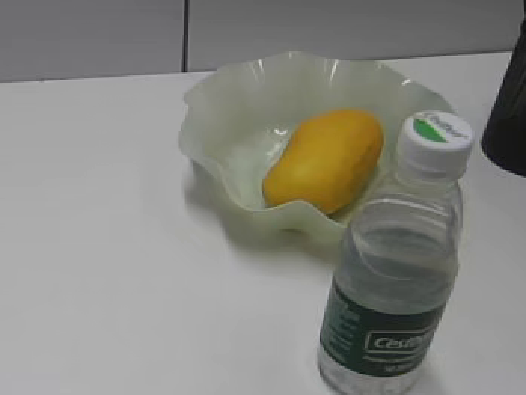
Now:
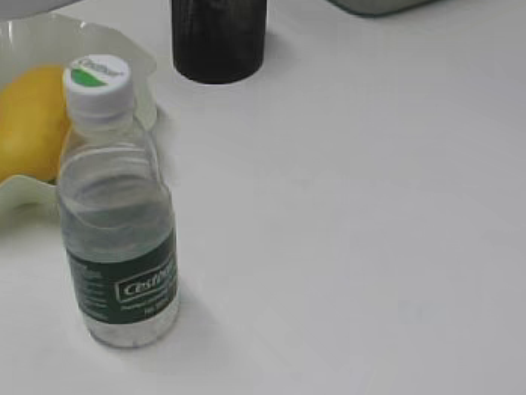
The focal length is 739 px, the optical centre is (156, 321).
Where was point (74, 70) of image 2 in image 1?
[418, 120]
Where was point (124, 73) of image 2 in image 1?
[468, 136]
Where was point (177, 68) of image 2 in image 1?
[483, 147]
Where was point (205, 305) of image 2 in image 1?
[443, 385]
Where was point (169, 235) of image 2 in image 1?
[440, 306]
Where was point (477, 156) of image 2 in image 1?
out of view
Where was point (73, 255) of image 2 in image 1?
[338, 290]
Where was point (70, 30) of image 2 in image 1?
[391, 83]
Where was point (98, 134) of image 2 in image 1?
[415, 186]
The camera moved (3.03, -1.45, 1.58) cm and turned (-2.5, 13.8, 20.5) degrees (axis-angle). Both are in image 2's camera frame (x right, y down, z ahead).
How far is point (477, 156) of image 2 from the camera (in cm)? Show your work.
In image 1: out of view, so can't triangulate
Estimated depth ~ 53.0 cm
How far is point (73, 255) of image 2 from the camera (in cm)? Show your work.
In image 1: (338, 290)
Lens distortion: small
With the camera's turn undone = (338, 290) rotated by (2.5, -13.8, -20.5) degrees = (133, 230)
Disparity in x = 133 - 73 = 60 px
Pixels from centre = 133 - 156 = -23 px
Depth = (focal length * move right - pixels from centre * move ahead) / disparity = (739 * 3.03 - (-23) * 1.58) / 60 = (2239.17 - (-36.34)) / 60 = 2275.51 / 60 = 37.9 cm
